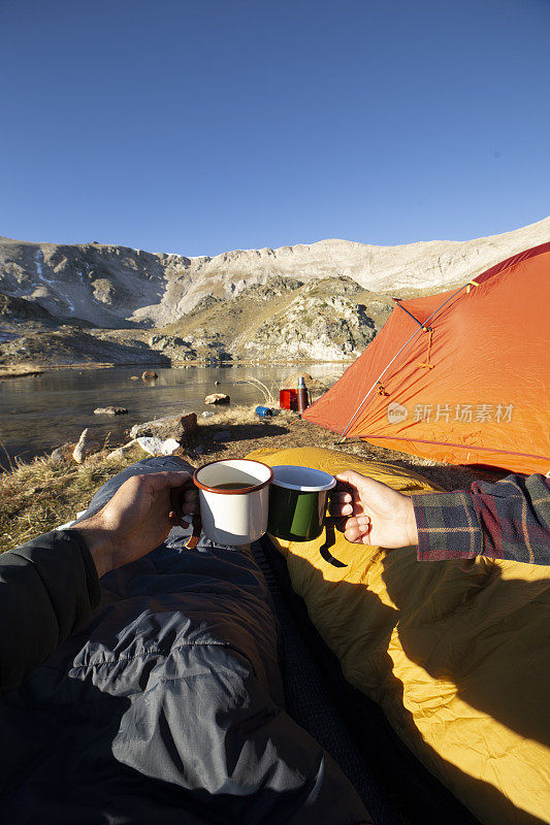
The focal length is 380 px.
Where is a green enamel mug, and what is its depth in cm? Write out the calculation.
Position in the image: (298, 502)
Endpoints: (290, 540), (304, 467)
Size in pixels = sqrt((304 - 290)^2 + (540 - 467)^2) = 74 px
Physical size ≈ 8.5 cm
Depth = focal length * physical size / size in pixels = 380 * 8.5 / 74 = 43.6 cm
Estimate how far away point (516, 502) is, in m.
0.411
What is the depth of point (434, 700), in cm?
46.5
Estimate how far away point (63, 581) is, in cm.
34.7
